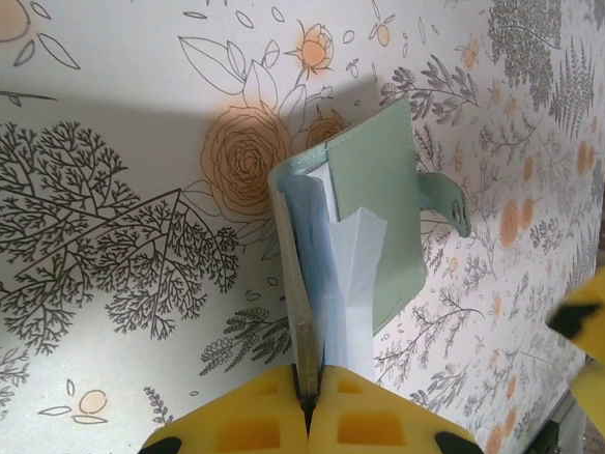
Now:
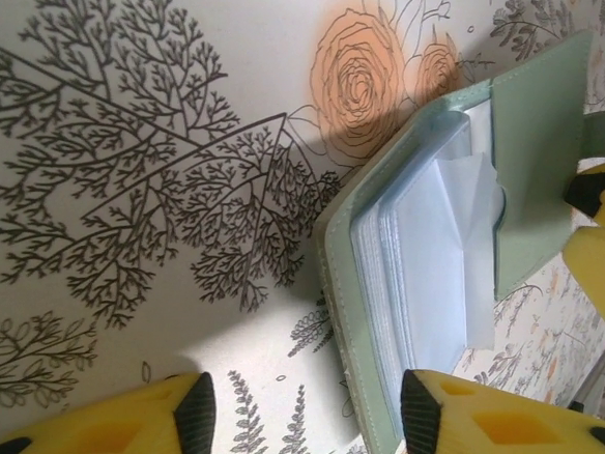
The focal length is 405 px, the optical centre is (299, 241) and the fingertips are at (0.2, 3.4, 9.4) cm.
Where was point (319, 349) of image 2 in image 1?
[230, 369]
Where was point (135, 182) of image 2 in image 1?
[56, 249]
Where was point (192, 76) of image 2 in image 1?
[98, 172]
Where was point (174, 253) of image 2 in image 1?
[90, 297]
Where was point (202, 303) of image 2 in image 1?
[116, 334]
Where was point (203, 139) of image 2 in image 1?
[110, 214]
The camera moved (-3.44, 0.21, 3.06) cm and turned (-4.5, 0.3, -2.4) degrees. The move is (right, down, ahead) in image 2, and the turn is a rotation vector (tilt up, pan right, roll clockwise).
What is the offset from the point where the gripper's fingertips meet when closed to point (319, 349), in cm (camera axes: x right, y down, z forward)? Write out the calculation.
Match in image 1: (230, 369)
Lens distortion: small
Without the rotation = (230, 369) rotated by (4.5, -0.3, 2.4) degrees = (225, 332)
Shift in x = 225 − 319 = -94 px
Pixels from centre = 225 − 299 = -74 px
Depth = (focal length × move right − pixels from centre × move ahead) / shift = (405 × (-3.44) − (-74) × 3.06) / (-94) = (-1393.2 − (-226.44)) / (-94) = -1166.76 / (-94) = 12.4 cm
Right of the camera = (x − centre x) × depth / focal length = (319 − 299) × 12.4 / 405 = 0.6 cm
Down from the camera = (y − centre y) × depth / focal length = (349 − 241) × 12.4 / 405 = 3.3 cm
Offset = (right, down, depth) − fingertips = (0.6, 3.3, 12.4) − (0.2, 3.4, 9.4) = (0.4, -0.1, 3.0) cm
Between the fingers? no
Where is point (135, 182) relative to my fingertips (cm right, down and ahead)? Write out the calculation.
Match in image 1: (56, 249)
Lens distortion: small
Without the rotation = (56, 249) rotated by (4.5, -0.3, 2.4) degrees = (53, 207)
Shift in x = 53 − 135 = -82 px
Pixels from centre = 53 − 299 = -246 px
Depth = (focal length × move right − pixels from centre × move ahead) / shift = (405 × (-3.44) − (-246) × 3.06) / (-82) = (-1393.2 − (-752.76)) / (-82) = -640.44 / (-82) = 7.8 cm
Right of the camera = (x − centre x) × depth / focal length = (135 − 299) × 7.8 / 405 = -3.2 cm
Down from the camera = (y − centre y) × depth / focal length = (182 − 241) × 7.8 / 405 = -1.1 cm
Offset = (right, down, depth) − fingertips = (-3.2, -1.1, 7.8) − (0.2, 3.4, 9.4) = (-3.4, -4.5, -1.6) cm
Between the fingers? no
